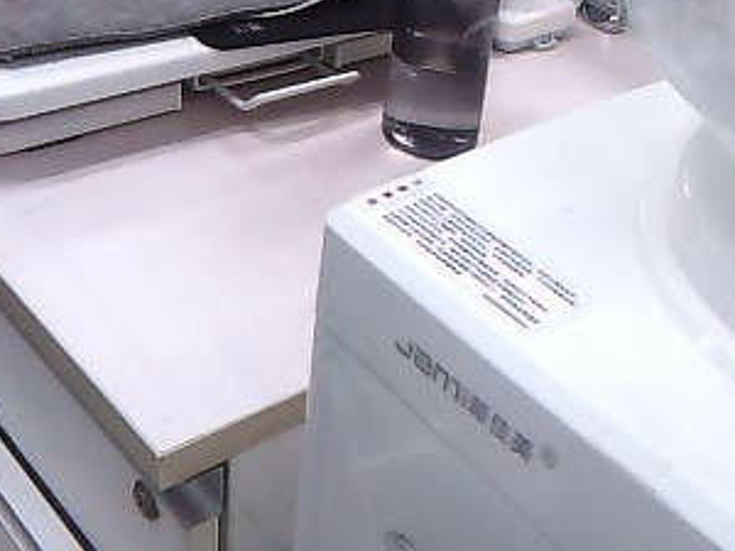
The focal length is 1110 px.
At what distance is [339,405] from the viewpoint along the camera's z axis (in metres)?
0.38

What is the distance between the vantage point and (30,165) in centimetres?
73.3

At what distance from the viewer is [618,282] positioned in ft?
1.09

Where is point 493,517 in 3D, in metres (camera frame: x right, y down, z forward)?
(0.038, 0.072, 0.330)

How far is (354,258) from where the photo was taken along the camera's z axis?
0.35 meters

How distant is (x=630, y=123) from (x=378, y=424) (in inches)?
5.92

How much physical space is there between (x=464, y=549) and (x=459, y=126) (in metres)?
0.47

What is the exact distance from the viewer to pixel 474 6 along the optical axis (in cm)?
72.5

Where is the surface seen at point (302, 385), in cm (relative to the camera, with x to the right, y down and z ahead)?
(-3.3, 5.8, 59.1)

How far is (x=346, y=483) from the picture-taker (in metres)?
0.40

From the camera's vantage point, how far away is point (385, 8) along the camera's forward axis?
0.83 m

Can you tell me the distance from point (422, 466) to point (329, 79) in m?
0.49

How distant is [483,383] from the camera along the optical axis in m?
0.31

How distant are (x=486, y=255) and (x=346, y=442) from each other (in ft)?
0.30

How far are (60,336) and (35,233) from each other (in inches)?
3.71

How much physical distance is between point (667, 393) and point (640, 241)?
0.228 ft

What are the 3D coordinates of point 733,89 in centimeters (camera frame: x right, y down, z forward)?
(9.1, -4.6, 26.8)

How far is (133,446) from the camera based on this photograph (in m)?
0.57
